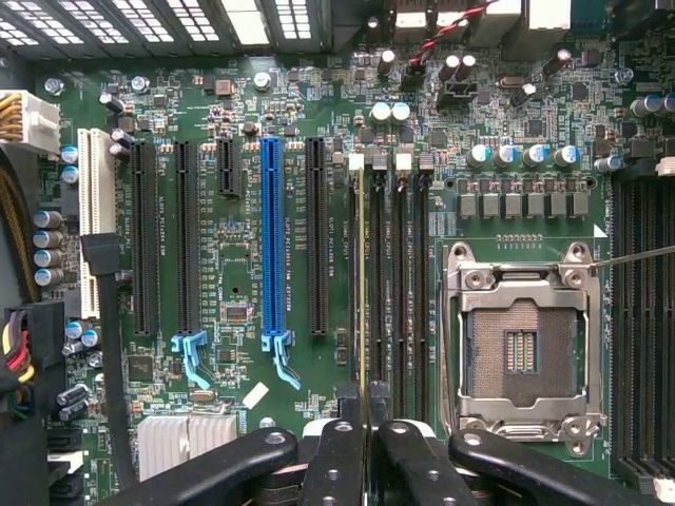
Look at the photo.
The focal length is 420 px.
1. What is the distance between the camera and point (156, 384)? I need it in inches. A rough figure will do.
8
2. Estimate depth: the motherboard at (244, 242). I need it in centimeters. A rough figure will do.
20
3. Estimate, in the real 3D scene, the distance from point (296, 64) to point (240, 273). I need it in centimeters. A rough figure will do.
10
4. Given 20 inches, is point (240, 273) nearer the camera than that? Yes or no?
yes
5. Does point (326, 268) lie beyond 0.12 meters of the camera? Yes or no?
yes
